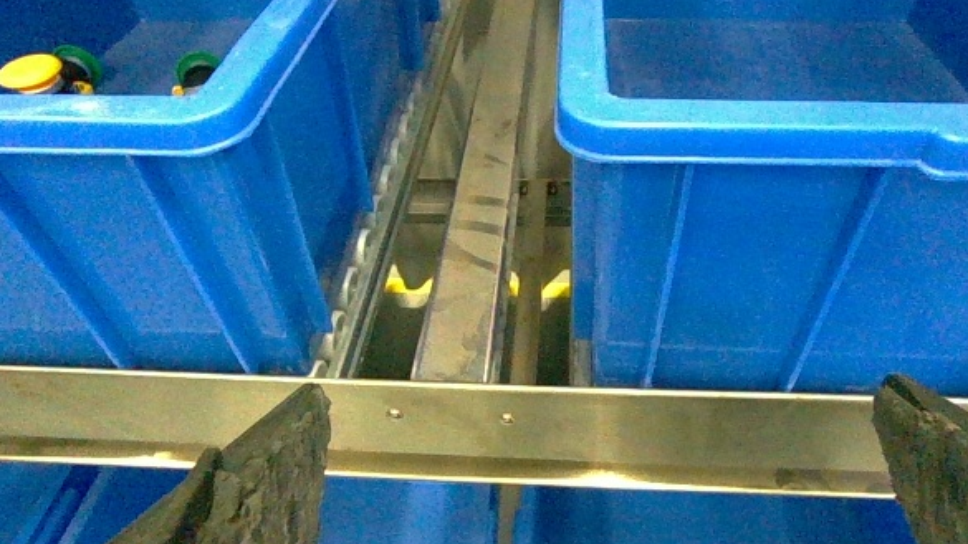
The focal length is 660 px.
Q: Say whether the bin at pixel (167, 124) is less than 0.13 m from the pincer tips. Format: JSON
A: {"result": false}
